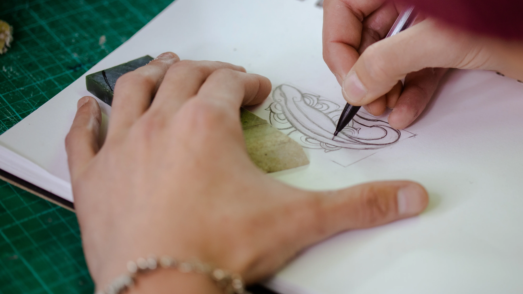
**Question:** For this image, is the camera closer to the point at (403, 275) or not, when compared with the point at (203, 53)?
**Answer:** Yes

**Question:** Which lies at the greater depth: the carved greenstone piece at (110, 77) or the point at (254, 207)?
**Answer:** The carved greenstone piece at (110, 77)

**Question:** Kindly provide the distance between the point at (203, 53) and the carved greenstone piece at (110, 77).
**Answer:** 5.4 centimeters

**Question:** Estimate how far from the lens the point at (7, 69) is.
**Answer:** 38.3 centimeters

